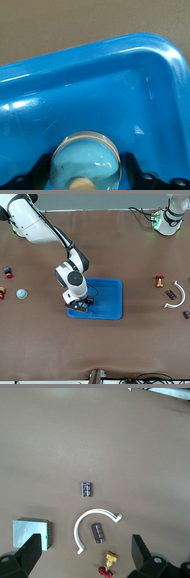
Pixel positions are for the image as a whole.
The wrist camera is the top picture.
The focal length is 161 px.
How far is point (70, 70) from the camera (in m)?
0.122
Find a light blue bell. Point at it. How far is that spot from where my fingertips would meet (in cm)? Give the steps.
Where the fingertips would meet: at (87, 158), depth ≈ 16.4 cm
Light blue bell: at (86, 162), depth ≈ 12.4 cm
Ahead = object depth − fingertip depth = 12.4 − 16.4 = -4.0 cm
Right of the fingertips ≈ 0.2 cm
Down from the fingertips ≈ -1.2 cm
Straight-line distance = √(ahead² + right² + down²) = √((-4.0)² + 0.2² + (-1.2)²) = 4.2 cm
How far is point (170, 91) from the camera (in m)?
0.122
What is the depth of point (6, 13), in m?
0.148
